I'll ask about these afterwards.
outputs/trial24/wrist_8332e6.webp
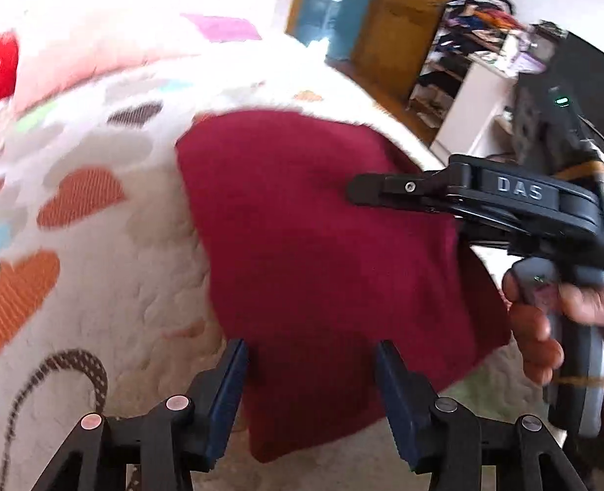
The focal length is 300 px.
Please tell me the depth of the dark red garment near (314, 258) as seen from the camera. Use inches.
5.8 inches.
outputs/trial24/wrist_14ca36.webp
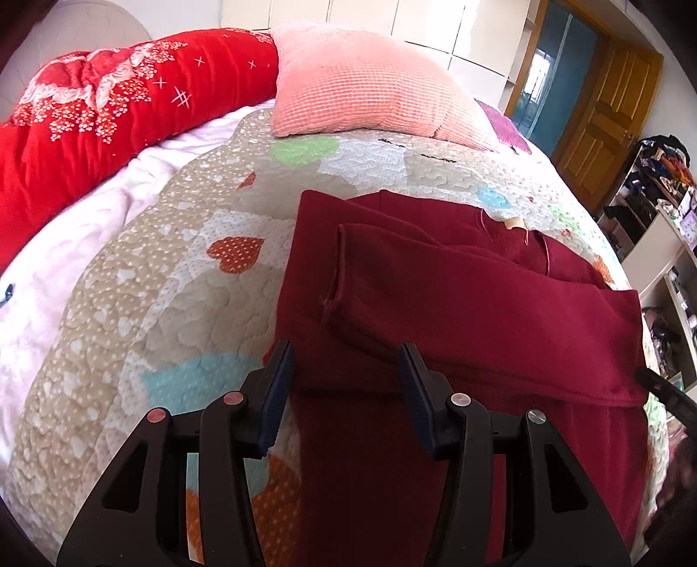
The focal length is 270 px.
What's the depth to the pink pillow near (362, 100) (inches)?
12.1 inches.
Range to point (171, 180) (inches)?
9.4 inches.
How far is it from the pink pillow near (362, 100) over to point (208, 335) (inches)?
13.5 inches.
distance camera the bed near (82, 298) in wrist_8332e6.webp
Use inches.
6.2 inches.
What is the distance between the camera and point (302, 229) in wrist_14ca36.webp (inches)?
7.0 inches.
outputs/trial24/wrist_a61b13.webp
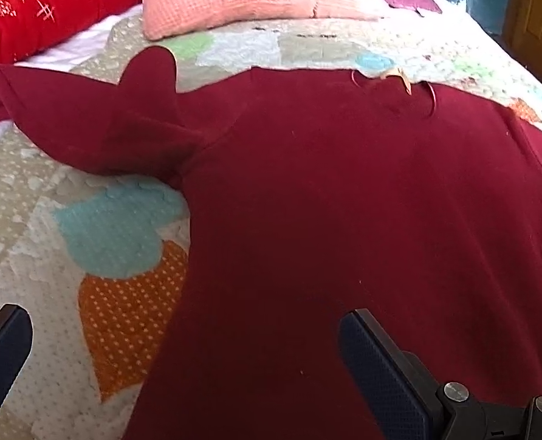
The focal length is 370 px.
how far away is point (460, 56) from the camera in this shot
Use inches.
19.1 inches.
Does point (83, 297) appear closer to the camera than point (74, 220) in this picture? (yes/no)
Yes.
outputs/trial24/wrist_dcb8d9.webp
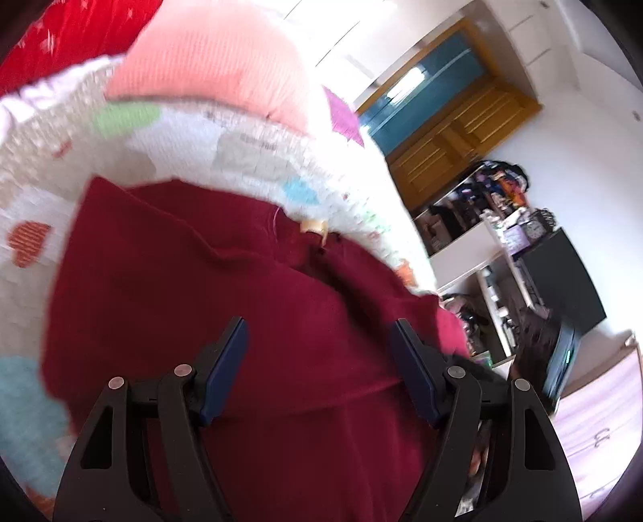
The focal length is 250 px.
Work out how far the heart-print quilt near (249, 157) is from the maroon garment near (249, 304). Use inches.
7.9 inches.
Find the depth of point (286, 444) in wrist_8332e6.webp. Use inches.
4.3 inches.
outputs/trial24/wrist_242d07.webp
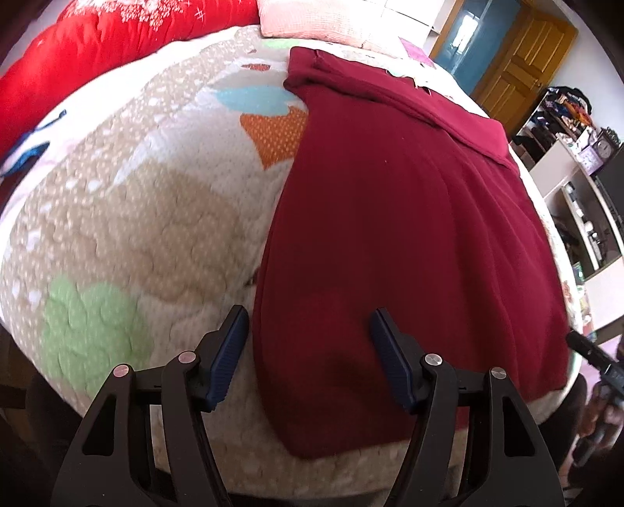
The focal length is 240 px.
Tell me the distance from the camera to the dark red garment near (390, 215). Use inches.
5.9 inches.
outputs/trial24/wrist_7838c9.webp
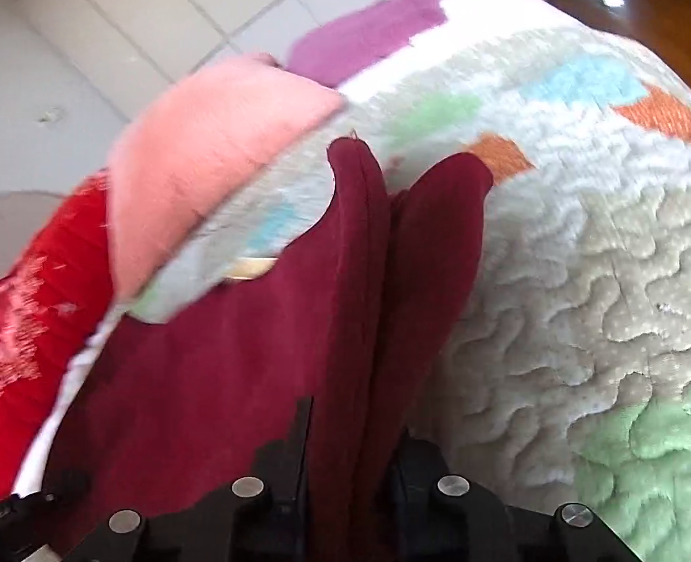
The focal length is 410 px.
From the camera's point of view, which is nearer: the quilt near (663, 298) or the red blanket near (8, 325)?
The quilt.
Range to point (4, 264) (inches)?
48.7 inches.
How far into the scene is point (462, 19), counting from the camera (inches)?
18.7 inches.
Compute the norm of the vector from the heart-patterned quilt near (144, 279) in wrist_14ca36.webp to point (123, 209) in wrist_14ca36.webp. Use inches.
4.9 inches.
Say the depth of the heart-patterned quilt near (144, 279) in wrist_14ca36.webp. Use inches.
6.4 inches.
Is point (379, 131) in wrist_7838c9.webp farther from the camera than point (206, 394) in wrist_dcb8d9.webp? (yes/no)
Yes.
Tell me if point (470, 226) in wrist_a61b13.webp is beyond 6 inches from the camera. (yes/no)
Yes.
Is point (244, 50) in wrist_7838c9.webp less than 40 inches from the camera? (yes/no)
No.
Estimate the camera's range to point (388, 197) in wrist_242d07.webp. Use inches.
6.2 inches.
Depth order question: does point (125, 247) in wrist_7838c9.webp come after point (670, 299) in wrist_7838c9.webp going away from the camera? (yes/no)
Yes.
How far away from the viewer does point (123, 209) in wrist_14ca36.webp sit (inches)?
8.2 inches.
